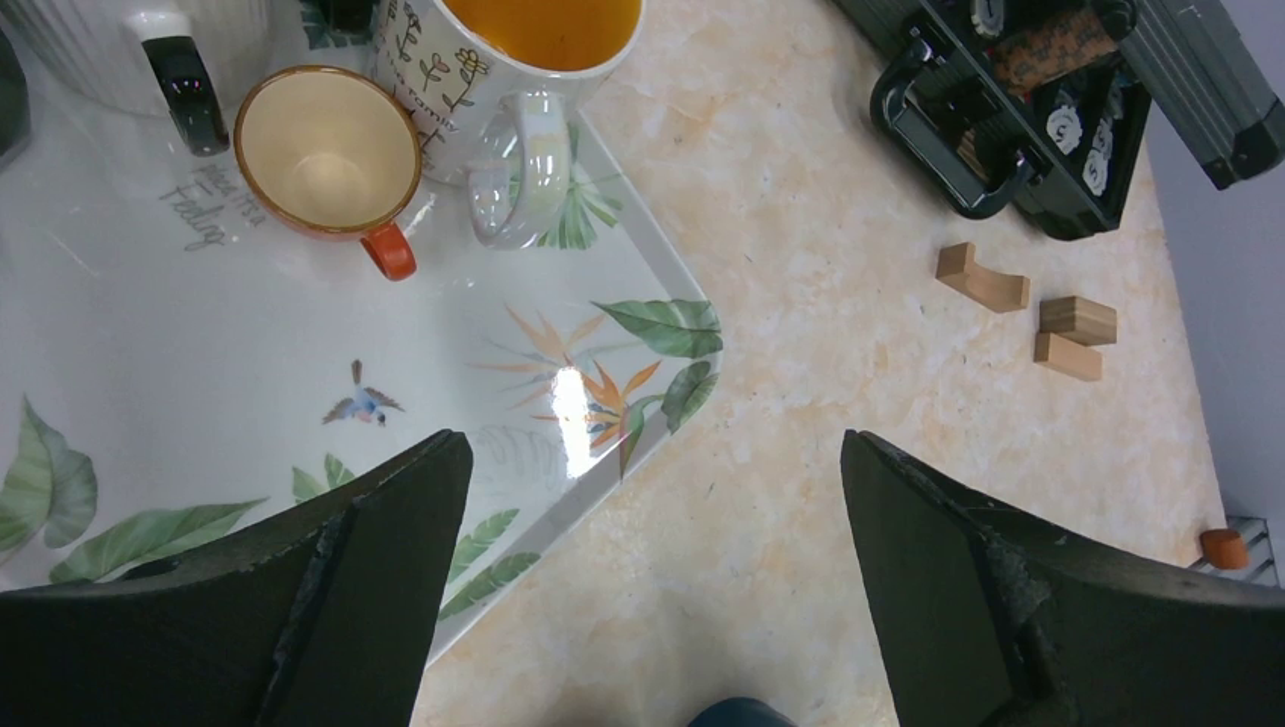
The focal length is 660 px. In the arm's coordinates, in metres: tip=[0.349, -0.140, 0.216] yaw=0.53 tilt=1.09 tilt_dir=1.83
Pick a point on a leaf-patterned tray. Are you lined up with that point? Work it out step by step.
Leaf-patterned tray: pixel (182, 364)
Where the gripper would land, going straight down: (474, 459)
Gap right in the picture ≈ -0.122 m
Gap up in the picture ≈ 0.038 m
Picture right, in the arm's axes = (cos(yaw), sin(yaw)) = (cos(0.53), sin(0.53)) = (0.863, 0.506)
Picture up, in the arm's axes = (-sin(yaw), cos(yaw)) = (-0.506, 0.863)
Move = gap right × picture right + gap up × picture up = -0.122 × (0.863, 0.506) + 0.038 × (-0.506, 0.863) = (-0.125, -0.029) m
New position = tip + move = (0.349, -0.140) + (-0.125, -0.029) = (0.224, -0.169) m
Length of the move = √((-0.125)² + (-0.029)²) = 0.128 m
Lined up (within 0.02 m)? 0.128 ≥ 0.02, so no
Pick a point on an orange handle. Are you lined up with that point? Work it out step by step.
Orange handle: pixel (390, 253)
Where the gripper would land, going straight down: (474, 459)
Gap right in the picture ≈ -0.049 m
Gap up in the picture ≈ 0.079 m
Picture right, in the arm's axes = (cos(yaw), sin(yaw)) = (cos(0.53), sin(0.53)) = (0.863, 0.506)
Picture up, in the arm's axes = (-sin(yaw), cos(yaw)) = (-0.506, 0.863)
Move = gap right × picture right + gap up × picture up = -0.049 × (0.863, 0.506) + 0.079 × (-0.506, 0.863) = (-0.082, 0.043) m
New position = tip + move = (0.349, -0.140) + (-0.082, 0.043) = (0.267, -0.097) m
Length of the move = √((-0.082)² + 0.043²) = 0.093 m
Lined up (within 0.02 m)? 0.093 ≥ 0.02, so no
